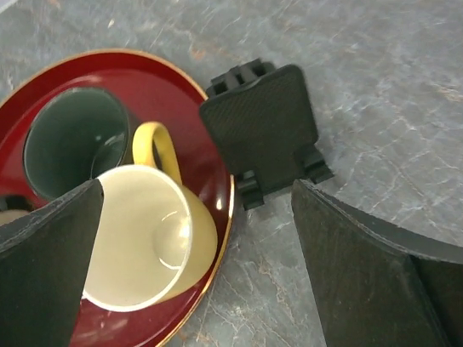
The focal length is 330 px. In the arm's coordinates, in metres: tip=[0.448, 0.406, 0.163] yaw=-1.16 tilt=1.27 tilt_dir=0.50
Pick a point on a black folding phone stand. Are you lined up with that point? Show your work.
Black folding phone stand: pixel (256, 113)
Spot straight below the gripper: (243, 231)
Offset right in the picture ≈ 0.025 m
Offset up in the picture ≈ 0.061 m
Picture right, in the arm's axes = (cos(yaw), sin(yaw)) = (cos(-1.16), sin(-1.16)) = (0.399, -0.917)
Picture up, in the arm's axes = (-sin(yaw), cos(yaw)) = (0.917, 0.399)
Move = offset right · picture right + offset up · picture up = 0.025 · (0.399, -0.917) + 0.061 · (0.917, 0.399) = (0.066, 0.001) m
New position = tip + move = (0.448, 0.406) + (0.066, 0.001) = (0.514, 0.407) m
Length of the move = √(0.066² + 0.001²) = 0.066 m
Lined up (within 0.02 m)? 0.066 ≥ 0.02, so no
